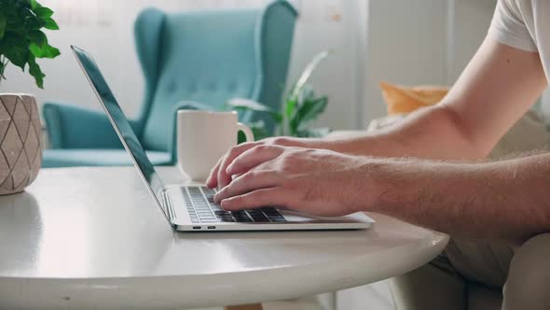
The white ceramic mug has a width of 0.1 meters.
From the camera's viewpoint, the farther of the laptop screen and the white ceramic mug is the white ceramic mug.
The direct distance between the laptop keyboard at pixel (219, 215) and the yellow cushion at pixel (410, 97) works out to 1.5 meters.
